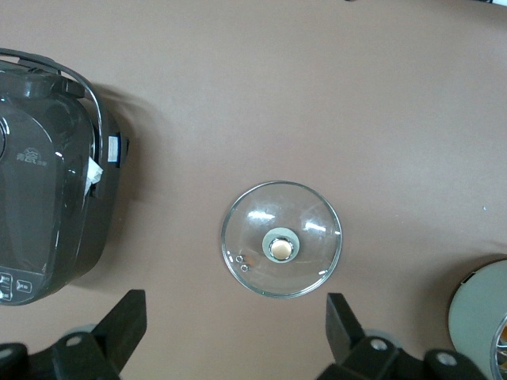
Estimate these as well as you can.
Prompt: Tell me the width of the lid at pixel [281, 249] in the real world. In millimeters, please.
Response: My estimate is 241 mm.

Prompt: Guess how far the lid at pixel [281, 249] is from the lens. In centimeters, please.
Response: 56.2 cm.

